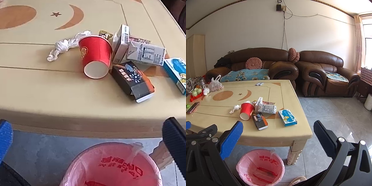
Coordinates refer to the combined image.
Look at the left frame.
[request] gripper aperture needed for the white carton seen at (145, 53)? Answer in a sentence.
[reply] That'd be about 4.5 cm.
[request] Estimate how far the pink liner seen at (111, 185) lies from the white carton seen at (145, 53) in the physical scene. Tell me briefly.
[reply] Around 52.6 cm.
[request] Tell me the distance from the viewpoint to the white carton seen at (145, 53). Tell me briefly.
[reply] 38.9 cm, roughly.
